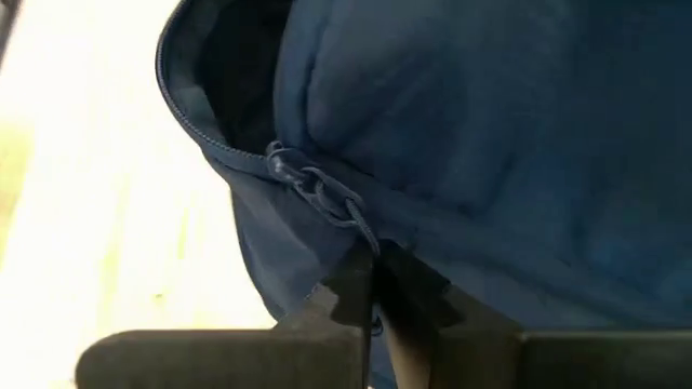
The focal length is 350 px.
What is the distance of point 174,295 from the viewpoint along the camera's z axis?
0.25 m

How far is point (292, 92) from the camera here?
0.391 feet

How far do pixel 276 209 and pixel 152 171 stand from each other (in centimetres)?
21.5

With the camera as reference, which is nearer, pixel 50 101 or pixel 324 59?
pixel 324 59

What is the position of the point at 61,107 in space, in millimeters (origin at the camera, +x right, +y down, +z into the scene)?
(-245, -77, 302)

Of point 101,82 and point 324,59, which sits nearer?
point 324,59

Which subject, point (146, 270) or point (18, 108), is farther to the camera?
point (18, 108)

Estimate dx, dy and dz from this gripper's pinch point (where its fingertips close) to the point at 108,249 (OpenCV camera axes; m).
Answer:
(-0.186, 0.021, 0.152)

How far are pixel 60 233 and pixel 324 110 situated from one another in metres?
0.26

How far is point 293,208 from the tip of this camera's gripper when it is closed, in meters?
0.03

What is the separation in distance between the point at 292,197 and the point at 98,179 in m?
0.25

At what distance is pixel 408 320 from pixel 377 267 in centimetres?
2.0

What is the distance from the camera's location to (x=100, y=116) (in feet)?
0.98

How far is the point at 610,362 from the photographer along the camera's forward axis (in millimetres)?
35

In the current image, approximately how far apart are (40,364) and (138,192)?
0.13 metres

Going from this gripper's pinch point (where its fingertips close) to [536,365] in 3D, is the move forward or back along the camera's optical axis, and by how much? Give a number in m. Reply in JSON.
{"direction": "back", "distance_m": 0.074}

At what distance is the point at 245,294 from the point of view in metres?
0.25

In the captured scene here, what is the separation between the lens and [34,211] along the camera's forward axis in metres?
0.27

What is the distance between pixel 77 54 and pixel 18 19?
79mm

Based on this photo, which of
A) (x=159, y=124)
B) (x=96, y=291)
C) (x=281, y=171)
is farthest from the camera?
(x=159, y=124)

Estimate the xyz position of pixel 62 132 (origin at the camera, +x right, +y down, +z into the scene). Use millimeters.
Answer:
(-237, -54, 294)

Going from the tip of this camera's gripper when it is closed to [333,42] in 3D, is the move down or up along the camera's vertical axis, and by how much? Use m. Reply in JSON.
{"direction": "up", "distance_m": 0.070}

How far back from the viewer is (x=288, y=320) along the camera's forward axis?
0.197 feet

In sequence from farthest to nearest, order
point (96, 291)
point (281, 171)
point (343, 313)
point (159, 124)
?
point (159, 124)
point (96, 291)
point (281, 171)
point (343, 313)

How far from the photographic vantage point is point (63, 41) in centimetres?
32.5

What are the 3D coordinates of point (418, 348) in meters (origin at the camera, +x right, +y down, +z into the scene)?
(0.014, 0.029, 0.066)

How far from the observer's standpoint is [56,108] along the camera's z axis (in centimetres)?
30.2
